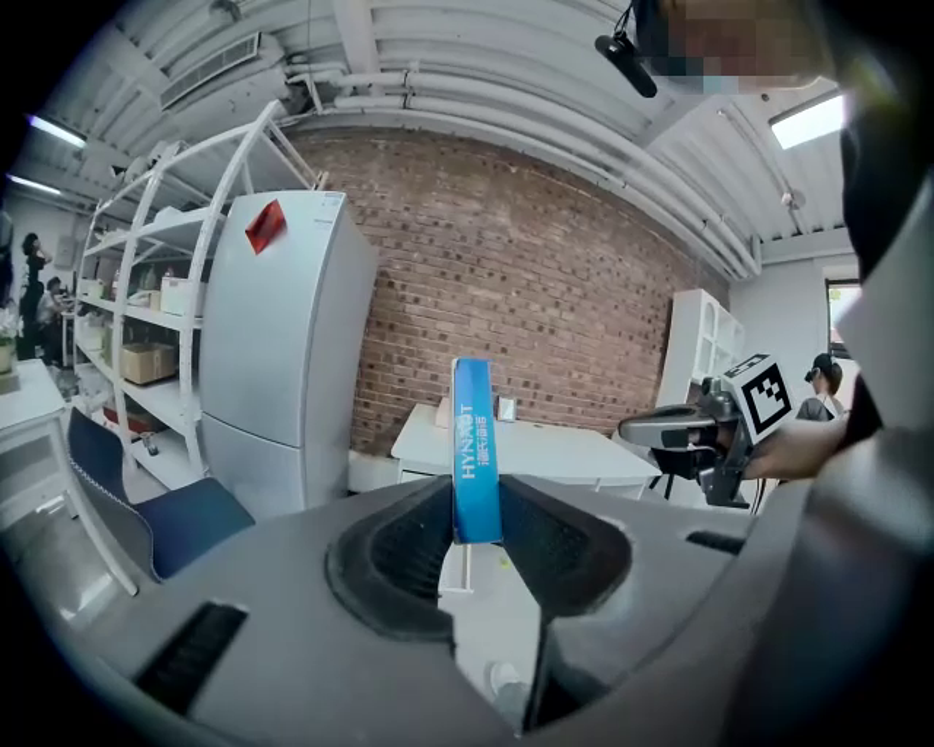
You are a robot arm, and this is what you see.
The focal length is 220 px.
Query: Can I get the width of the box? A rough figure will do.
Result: 1 inch
